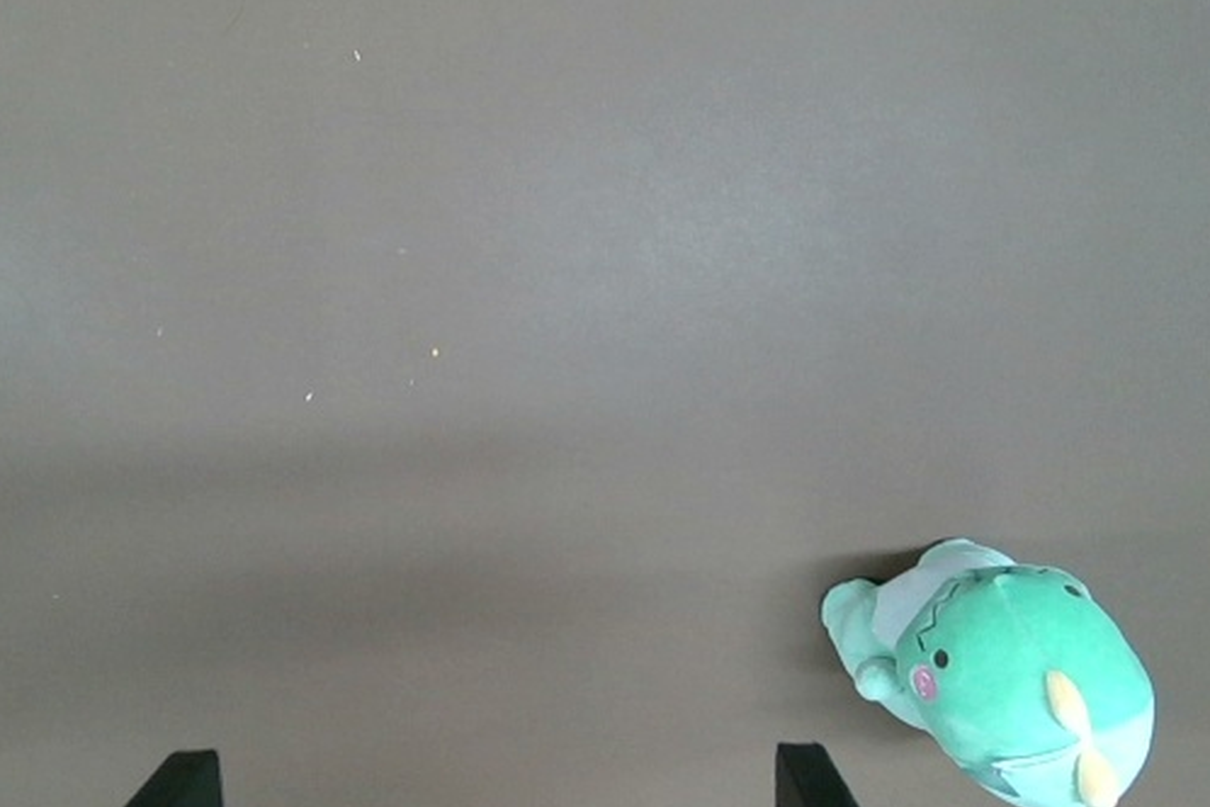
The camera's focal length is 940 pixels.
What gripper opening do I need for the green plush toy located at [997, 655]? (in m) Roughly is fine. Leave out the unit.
0.10
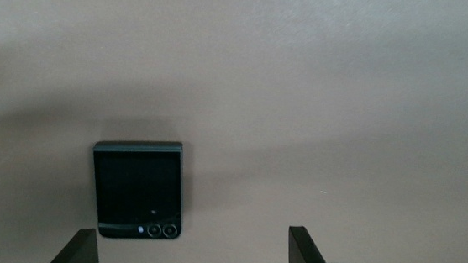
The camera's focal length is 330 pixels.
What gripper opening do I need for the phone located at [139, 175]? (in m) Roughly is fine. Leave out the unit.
0.07
